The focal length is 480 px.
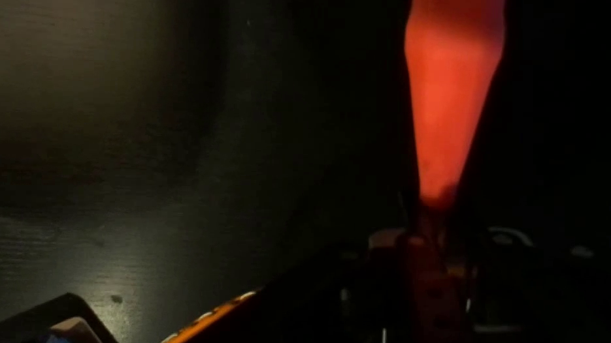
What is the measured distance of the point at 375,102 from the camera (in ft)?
1.148

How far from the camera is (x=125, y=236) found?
1.257 ft

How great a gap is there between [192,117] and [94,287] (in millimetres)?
163

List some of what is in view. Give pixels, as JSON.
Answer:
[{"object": "handle", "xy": [458, 47]}]

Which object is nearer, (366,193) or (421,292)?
(421,292)

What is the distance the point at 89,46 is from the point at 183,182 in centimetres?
11.2

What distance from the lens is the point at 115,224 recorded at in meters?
0.379

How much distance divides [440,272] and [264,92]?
261 millimetres

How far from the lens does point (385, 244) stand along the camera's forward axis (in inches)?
5.23

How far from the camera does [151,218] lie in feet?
1.242

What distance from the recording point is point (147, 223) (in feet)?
1.247

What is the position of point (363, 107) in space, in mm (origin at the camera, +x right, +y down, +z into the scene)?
(43, -47, 351)

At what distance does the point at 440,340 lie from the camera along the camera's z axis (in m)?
0.082

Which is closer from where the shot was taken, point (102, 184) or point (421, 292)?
point (421, 292)

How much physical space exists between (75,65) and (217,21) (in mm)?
100

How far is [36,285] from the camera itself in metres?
0.394

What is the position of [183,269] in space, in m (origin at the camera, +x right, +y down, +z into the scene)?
(-0.097, 0.079, 0.396)

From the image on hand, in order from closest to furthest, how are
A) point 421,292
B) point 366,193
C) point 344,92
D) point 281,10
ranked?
1. point 421,292
2. point 281,10
3. point 344,92
4. point 366,193
